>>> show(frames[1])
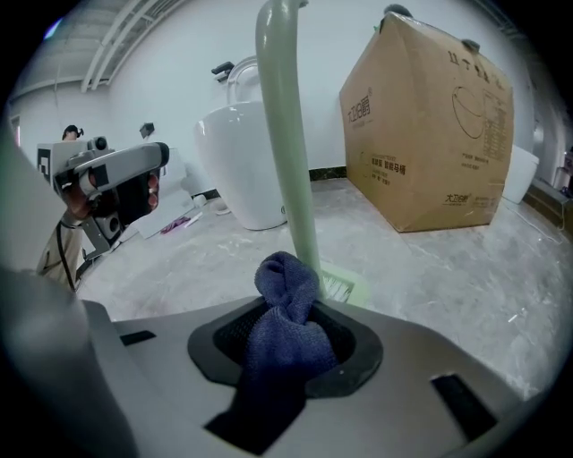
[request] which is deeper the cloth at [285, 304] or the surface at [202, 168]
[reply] When the cloth at [285, 304] and the surface at [202, 168] are compared by camera distance, the farther is the surface at [202, 168].
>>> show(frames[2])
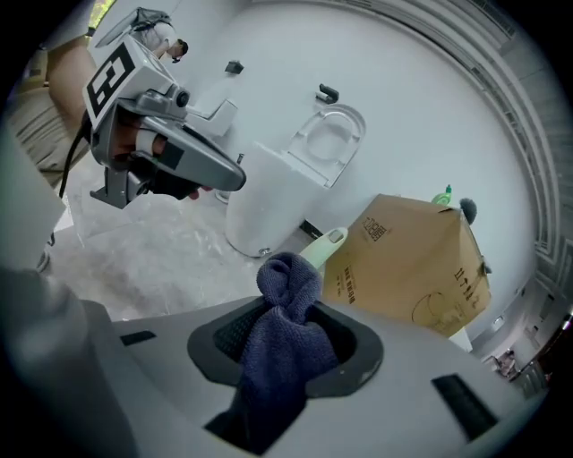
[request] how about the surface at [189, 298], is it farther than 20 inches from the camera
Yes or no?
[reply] no
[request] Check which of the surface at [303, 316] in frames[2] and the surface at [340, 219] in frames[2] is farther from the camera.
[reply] Between the surface at [303, 316] in frames[2] and the surface at [340, 219] in frames[2], the one lying at greater depth is the surface at [340, 219] in frames[2].
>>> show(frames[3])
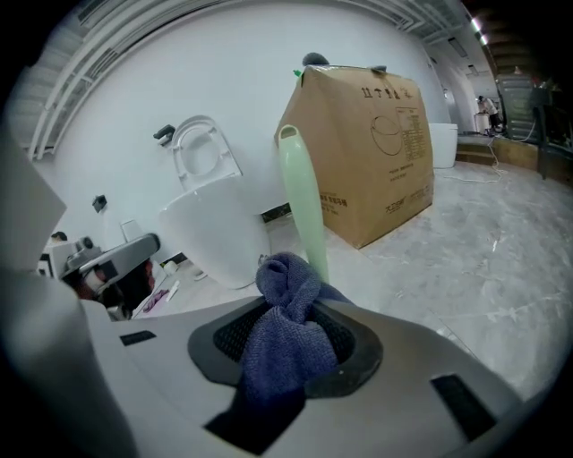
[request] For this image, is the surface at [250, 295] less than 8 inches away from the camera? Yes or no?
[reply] no
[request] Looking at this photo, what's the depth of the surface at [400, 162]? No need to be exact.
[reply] The camera sees the surface at [400, 162] at a depth of 14 inches.
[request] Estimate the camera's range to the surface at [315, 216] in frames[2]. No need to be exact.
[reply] From the look of it, the surface at [315, 216] in frames[2] is 45 inches from the camera.
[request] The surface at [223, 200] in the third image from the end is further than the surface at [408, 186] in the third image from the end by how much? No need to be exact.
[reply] With the surface at [408, 186] in the third image from the end set to zero depth, the surface at [223, 200] in the third image from the end sits at 7 inches.
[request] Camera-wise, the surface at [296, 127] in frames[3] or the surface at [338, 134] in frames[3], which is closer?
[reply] Between the surface at [338, 134] in frames[3] and the surface at [296, 127] in frames[3], the nearer to the camera turns out to be the surface at [338, 134] in frames[3].
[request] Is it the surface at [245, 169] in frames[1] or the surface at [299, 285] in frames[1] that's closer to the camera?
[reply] Checking the surface at [245, 169] in frames[1] against the surface at [299, 285] in frames[1], the one with less depth is the surface at [299, 285] in frames[1].
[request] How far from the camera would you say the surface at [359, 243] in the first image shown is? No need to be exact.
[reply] The distance from the camera to the surface at [359, 243] in the first image shown comes out to 15 inches.
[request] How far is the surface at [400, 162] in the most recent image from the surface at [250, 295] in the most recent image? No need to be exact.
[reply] Between the surface at [400, 162] in the most recent image and the surface at [250, 295] in the most recent image, the distance is 30 inches.
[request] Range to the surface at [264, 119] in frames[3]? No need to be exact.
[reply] From the lens, the surface at [264, 119] in frames[3] is about 35 inches away.
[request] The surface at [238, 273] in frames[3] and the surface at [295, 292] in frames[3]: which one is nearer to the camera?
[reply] In the comparison between the surface at [238, 273] in frames[3] and the surface at [295, 292] in frames[3], the closer to the camera is the surface at [295, 292] in frames[3].
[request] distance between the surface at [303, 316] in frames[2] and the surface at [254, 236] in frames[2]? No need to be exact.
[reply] The distance of the surface at [303, 316] in frames[2] from the surface at [254, 236] in frames[2] is about 18 inches.
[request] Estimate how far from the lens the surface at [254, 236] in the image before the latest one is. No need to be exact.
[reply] The distance from the camera to the surface at [254, 236] in the image before the latest one comes out to 21 inches.
